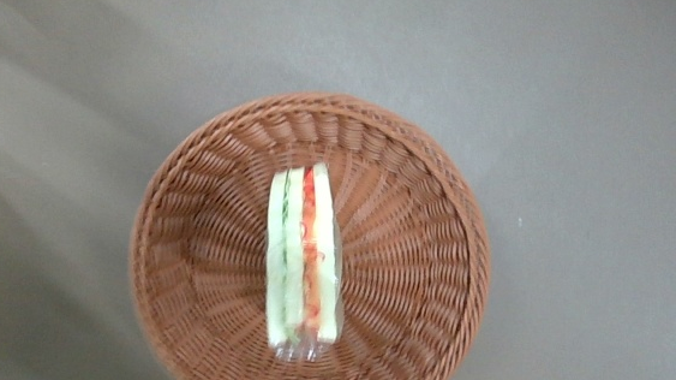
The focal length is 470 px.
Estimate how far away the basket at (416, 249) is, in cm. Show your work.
Physical size ≈ 29.0 cm
Edges: (131, 266), (488, 266)
Apparent size = 488 − 131 = 357 px
Distance from the camera = focal length × physical size ÷ apparent size = 470 × 29.0 ÷ 357 = 38.2 cm
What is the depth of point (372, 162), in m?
0.399
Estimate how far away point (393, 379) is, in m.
0.416
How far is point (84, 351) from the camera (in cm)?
47.0
